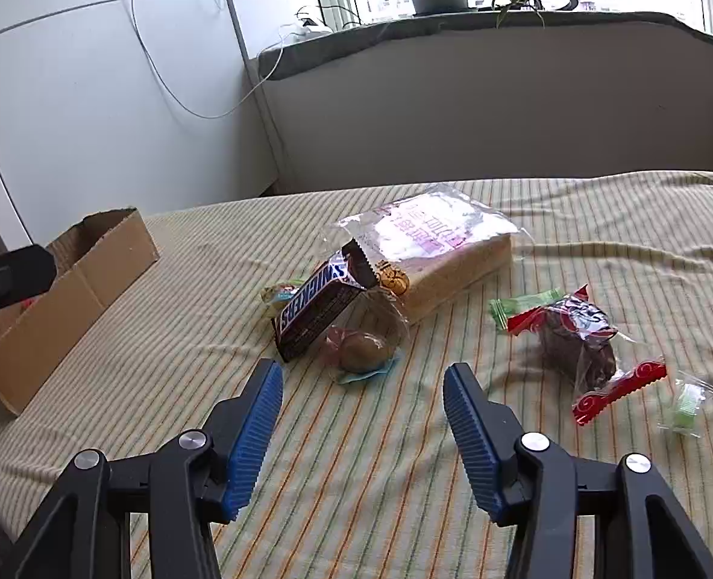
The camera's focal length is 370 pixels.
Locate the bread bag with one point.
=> 435,250
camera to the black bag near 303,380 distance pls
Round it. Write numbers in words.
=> Not found.
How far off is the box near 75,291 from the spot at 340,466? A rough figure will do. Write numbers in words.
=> Two hundred ninety-six millimetres.
